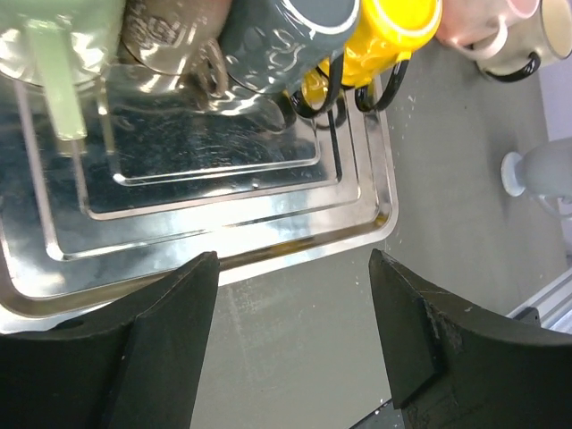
Operator: Viewing this image upside down (turned, not mirrored), which side of the cream mug seen at x=539, y=42 is the grey mug seen at x=170, y=35 on, right or left?
Robot: right
Operator: Listing the grey mug seen at x=170, y=35 and the cream mug seen at x=539, y=42 by position from left to right, someone accidentally reversed the order. Which ended up first, the grey mug seen at x=170, y=35 or the cream mug seen at x=539, y=42?
Robot: the cream mug
Operator: If a robot cleared objects in order of distance from the camera, farthest first, would the grey mug seen at x=170, y=35 be cleared before the cream mug seen at x=539, y=42?
Robot: no
